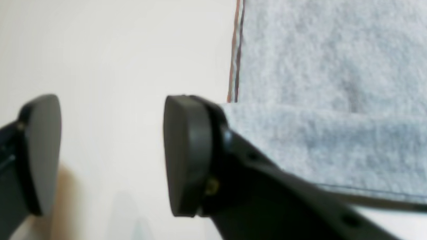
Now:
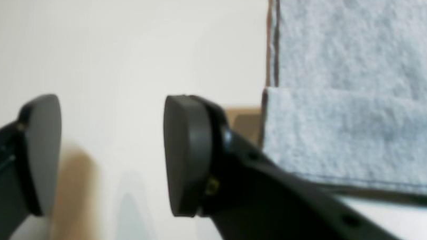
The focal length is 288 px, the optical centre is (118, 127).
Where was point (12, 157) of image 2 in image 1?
on the gripper
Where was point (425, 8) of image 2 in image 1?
[377, 29]
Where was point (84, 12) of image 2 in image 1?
[74, 36]
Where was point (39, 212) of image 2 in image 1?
on the gripper
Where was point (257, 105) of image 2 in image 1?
hidden
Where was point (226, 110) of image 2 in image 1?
hidden
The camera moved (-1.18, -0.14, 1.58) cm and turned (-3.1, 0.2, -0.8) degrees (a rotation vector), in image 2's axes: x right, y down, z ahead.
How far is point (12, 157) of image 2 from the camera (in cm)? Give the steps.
Same point in image 1: it moves with the camera, so can't triangulate
Depth by eye ≈ 8.5 cm
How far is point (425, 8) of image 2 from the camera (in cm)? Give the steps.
Same point in image 1: (377, 29)
Lens distortion: too large to triangulate
Depth by eye ≈ 16.2 cm
